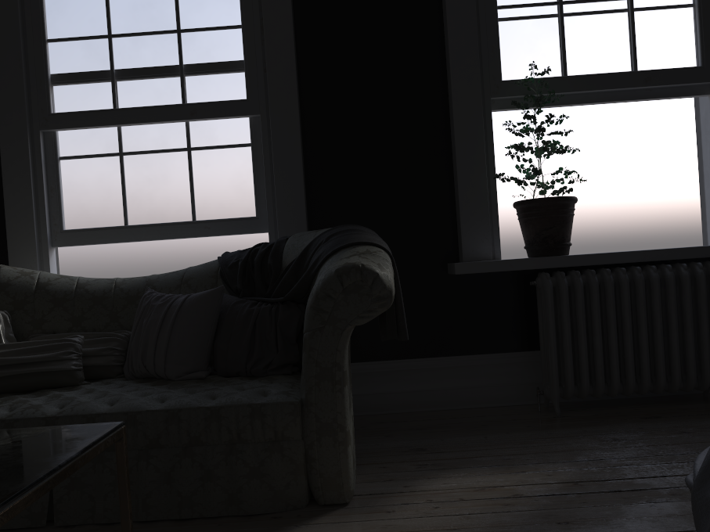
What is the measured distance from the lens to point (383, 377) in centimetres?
434

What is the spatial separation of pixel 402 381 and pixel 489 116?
5.64ft

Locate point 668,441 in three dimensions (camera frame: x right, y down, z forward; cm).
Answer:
(148, 83, 330)

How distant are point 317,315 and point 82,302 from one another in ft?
5.37

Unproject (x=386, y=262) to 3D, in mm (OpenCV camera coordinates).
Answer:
(129, -14, 2874)

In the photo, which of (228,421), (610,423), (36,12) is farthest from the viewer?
(36,12)

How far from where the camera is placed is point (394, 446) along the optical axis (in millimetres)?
3534

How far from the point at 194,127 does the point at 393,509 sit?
2.73 metres

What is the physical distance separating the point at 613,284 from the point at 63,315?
3.04 m

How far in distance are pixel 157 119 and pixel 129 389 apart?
1870 mm

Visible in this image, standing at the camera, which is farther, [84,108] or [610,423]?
[84,108]

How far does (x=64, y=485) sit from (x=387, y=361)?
7.11 ft

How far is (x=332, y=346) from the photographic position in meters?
2.69

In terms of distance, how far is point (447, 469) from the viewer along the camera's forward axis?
10.1 feet

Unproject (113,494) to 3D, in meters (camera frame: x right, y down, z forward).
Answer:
(-0.93, 0.88, 2.66)

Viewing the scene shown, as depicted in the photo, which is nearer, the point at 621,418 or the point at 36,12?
the point at 621,418

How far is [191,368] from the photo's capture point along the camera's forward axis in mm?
3232

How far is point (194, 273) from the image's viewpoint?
375 centimetres

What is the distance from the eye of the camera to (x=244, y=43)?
14.0ft

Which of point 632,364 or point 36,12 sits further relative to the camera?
point 36,12

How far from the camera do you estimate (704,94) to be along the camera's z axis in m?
4.33

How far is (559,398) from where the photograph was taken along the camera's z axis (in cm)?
400

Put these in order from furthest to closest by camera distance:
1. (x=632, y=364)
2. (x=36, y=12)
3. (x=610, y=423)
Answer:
(x=36, y=12)
(x=632, y=364)
(x=610, y=423)
